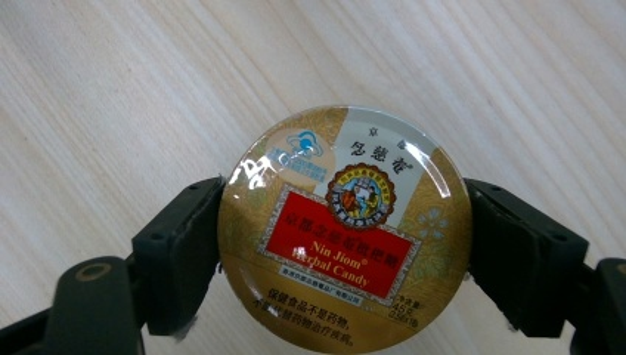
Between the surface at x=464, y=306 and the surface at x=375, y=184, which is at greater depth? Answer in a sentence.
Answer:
I'd go with the surface at x=464, y=306.
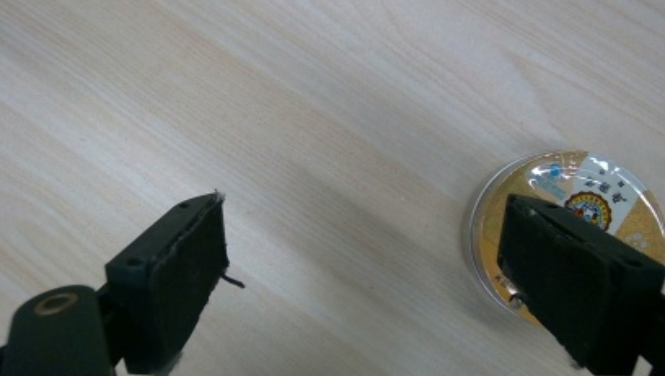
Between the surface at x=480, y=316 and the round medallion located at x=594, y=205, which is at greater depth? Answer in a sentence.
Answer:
I'd go with the surface at x=480, y=316.
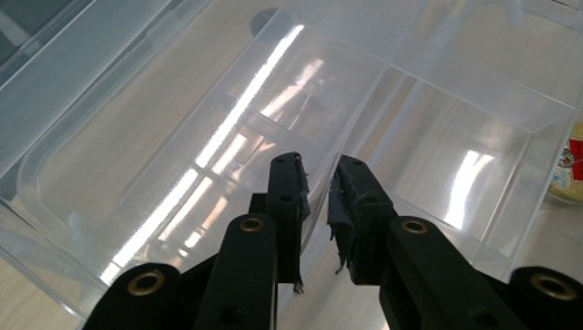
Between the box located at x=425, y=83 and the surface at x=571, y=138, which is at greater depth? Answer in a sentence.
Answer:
I'd go with the box located at x=425, y=83.
